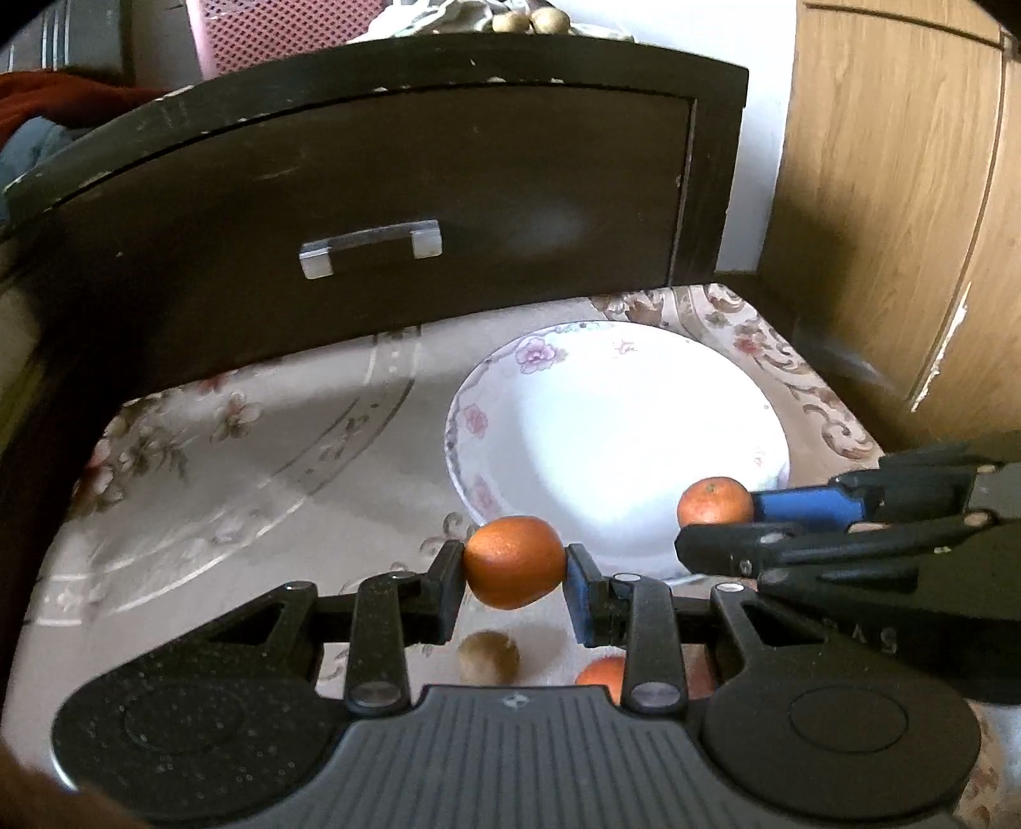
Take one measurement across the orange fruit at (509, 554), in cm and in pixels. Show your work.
True span ≈ 2.8 cm
Opposite edges: (493, 521), (533, 601)
Span in the image = √((533 − 493)² + (601 − 521)²) = 89 px
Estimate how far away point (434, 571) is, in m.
0.121
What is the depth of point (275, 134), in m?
0.214
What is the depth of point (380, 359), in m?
0.320
